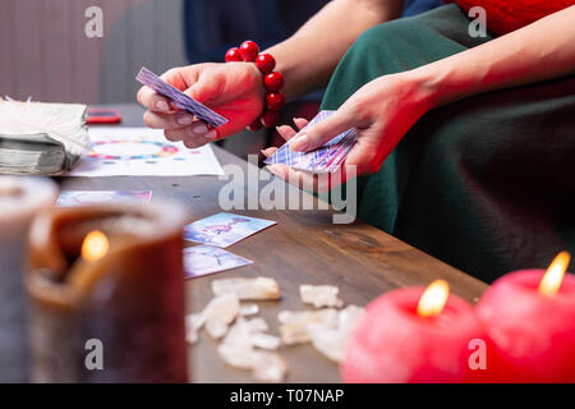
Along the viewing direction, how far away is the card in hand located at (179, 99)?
approximately 1.036 m

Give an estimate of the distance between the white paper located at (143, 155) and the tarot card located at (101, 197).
approximately 0.282 m

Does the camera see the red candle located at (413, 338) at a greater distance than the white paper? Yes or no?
no

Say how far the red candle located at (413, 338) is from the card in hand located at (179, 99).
approximately 0.556 m

